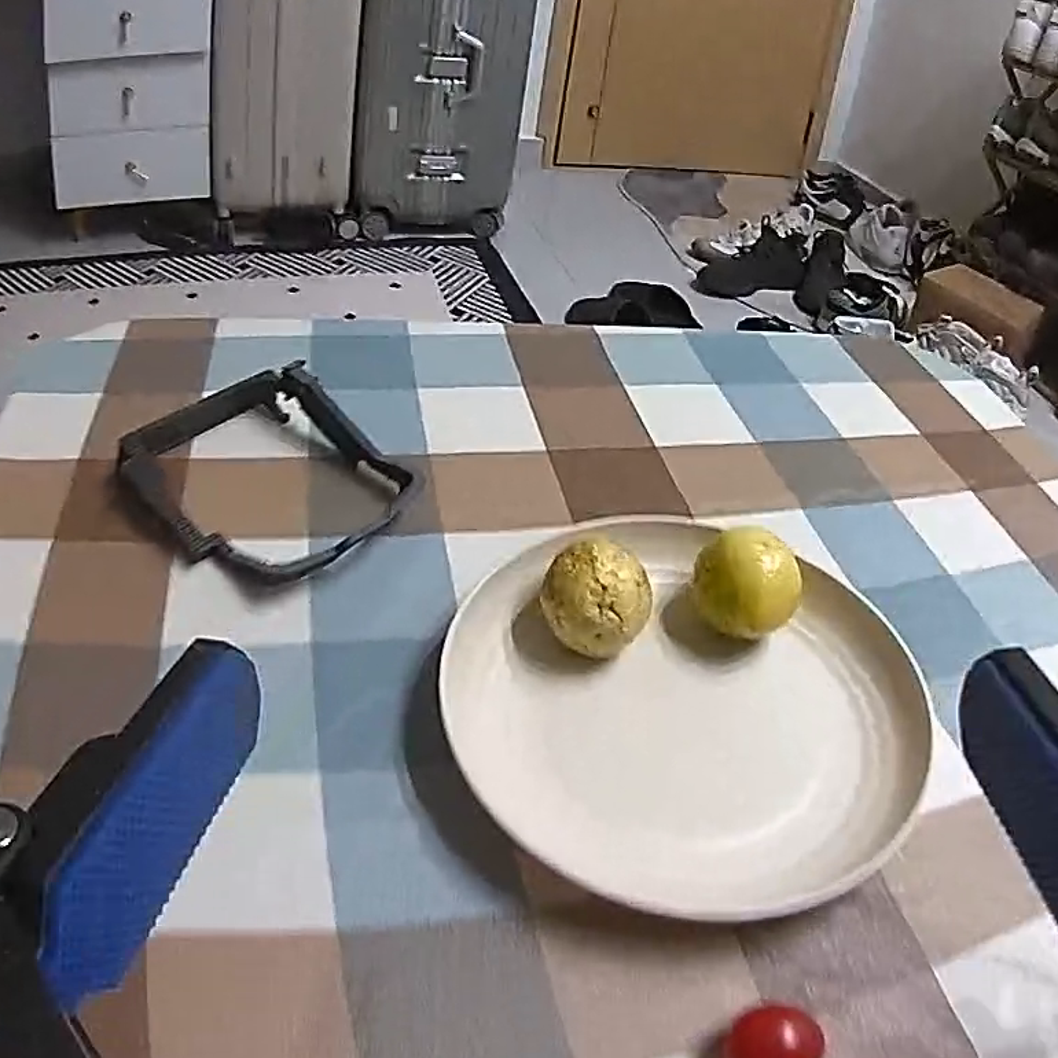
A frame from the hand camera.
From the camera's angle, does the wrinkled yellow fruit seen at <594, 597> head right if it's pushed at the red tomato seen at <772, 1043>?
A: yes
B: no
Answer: A
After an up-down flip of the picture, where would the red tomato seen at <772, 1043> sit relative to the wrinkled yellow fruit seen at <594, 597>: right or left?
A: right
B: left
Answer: A
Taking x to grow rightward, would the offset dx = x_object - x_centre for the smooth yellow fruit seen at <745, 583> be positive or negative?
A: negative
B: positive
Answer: B
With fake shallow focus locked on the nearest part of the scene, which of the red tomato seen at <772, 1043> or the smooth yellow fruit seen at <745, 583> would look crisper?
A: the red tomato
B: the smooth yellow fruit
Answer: A
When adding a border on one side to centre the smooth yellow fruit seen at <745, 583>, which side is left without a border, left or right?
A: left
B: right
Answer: A
